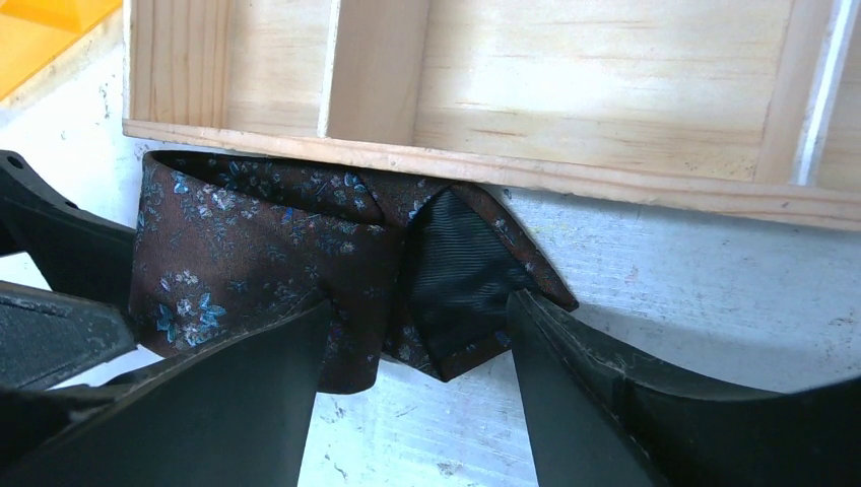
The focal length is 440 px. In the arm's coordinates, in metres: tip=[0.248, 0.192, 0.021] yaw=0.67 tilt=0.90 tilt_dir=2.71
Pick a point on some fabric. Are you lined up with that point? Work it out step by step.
Fabric: pixel (264, 228)
Spot straight below the gripper: (432, 291)
Error right in the picture ≈ -0.040 m
Error up in the picture ≈ 0.024 m
Picture right, in the arm's axes = (cos(yaw), sin(yaw)) = (cos(0.67), sin(0.67)) = (0.784, 0.621)
Picture up, in the arm's axes = (-sin(yaw), cos(yaw)) = (-0.621, 0.784)
Move = error right * picture right + error up * picture up = -0.040 * (0.784, 0.621) + 0.024 * (-0.621, 0.784) = (-0.046, -0.006) m
Goal = tip + move = (0.248, 0.192) + (-0.046, -0.006) = (0.202, 0.186) m
Length of the move = sqrt((-0.046)^2 + (-0.006)^2) = 0.046 m
Lined up (within 0.02 m)? 0.046 >= 0.02, so no
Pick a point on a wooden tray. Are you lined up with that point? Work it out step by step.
Wooden tray: pixel (653, 101)
Spot straight below the gripper: (432, 291)
Error right in the picture ≈ 0.068 m
Error up in the picture ≈ 0.061 m
Picture right, in the arm's axes = (cos(yaw), sin(yaw)) = (cos(0.67), sin(0.67)) = (0.784, 0.621)
Picture up, in the arm's axes = (-sin(yaw), cos(yaw)) = (-0.621, 0.784)
Move = error right * picture right + error up * picture up = 0.068 * (0.784, 0.621) + 0.061 * (-0.621, 0.784) = (0.015, 0.090) m
Goal = tip + move = (0.248, 0.192) + (0.015, 0.090) = (0.263, 0.282) m
Length of the move = sqrt(0.015^2 + 0.090^2) = 0.091 m
Lined up (within 0.02 m)? 0.091 >= 0.02, so no
